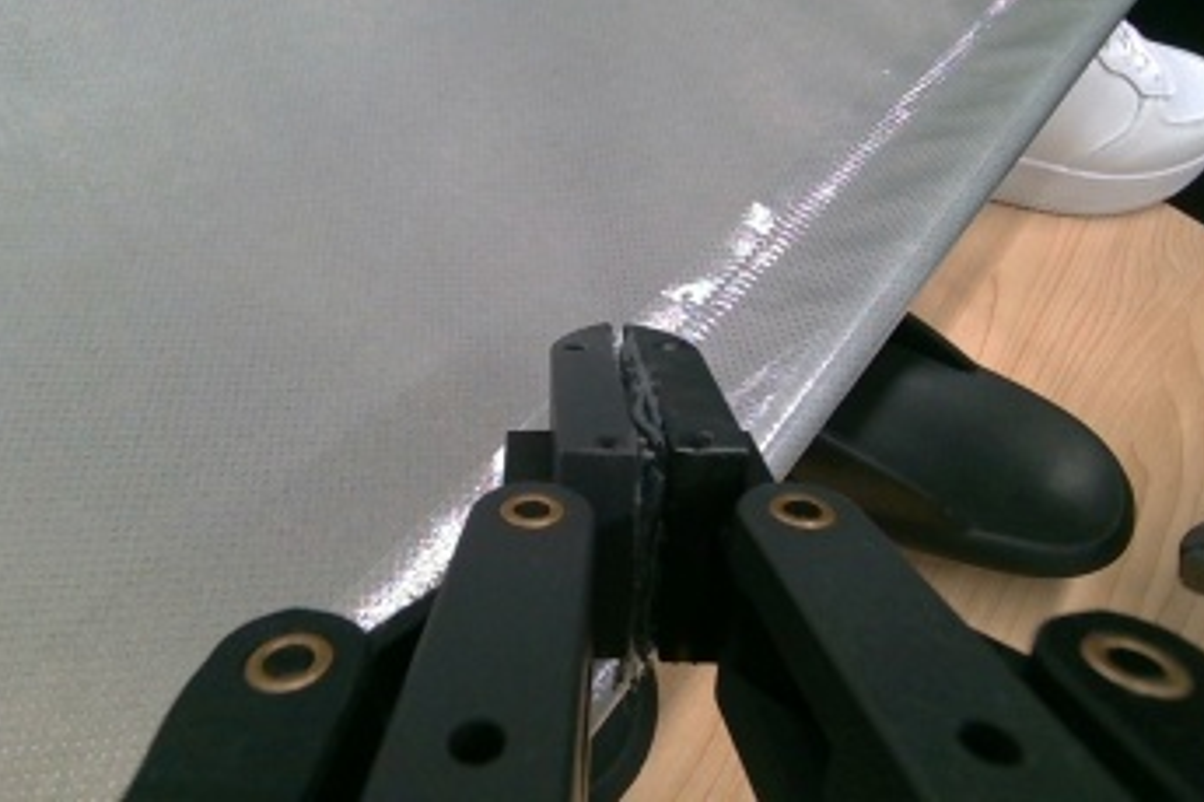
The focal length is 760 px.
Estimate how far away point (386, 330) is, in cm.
13.8
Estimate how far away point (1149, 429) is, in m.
0.38
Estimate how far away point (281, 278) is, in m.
0.14
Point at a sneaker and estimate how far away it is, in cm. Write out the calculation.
Location: (1132, 138)
Edge pixels: (1076, 213), (1191, 54)
Size in pixels = √((1191 − 1076)² + (213 − 54)²) = 196 px
True size ≈ 10.5 cm
Distance from the camera = focal length × true size ÷ size in pixels = 760 × 10.5 ÷ 196 = 40.7 cm
